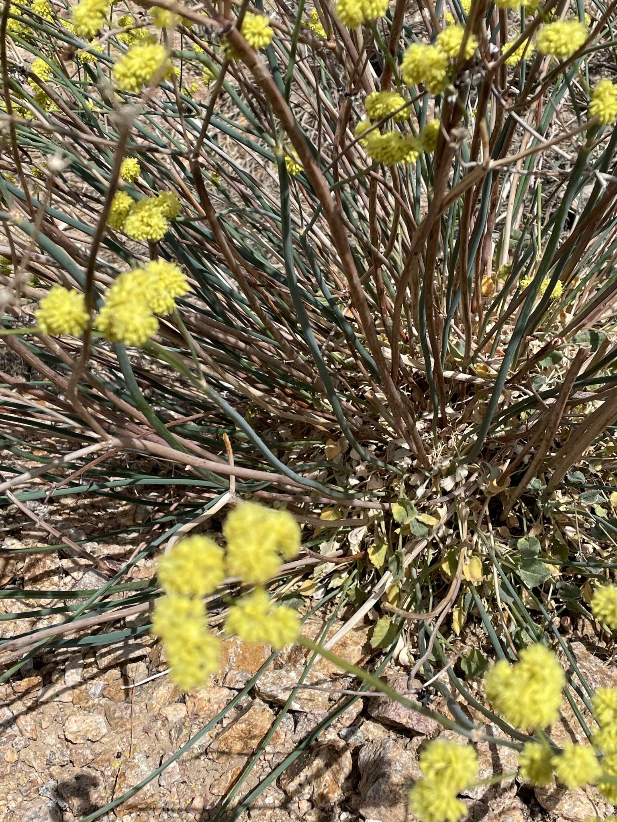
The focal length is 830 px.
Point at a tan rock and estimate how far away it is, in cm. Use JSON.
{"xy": [285, 685], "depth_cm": 33.9}
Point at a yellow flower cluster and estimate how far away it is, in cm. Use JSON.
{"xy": [205, 576], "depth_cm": 17.5}
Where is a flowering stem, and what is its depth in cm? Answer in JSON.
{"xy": [401, 698], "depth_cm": 18.3}
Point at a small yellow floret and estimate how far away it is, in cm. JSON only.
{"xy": [527, 688], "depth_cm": 18.4}
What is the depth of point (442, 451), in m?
0.368
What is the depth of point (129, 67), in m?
0.216
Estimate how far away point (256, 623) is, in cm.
17.6
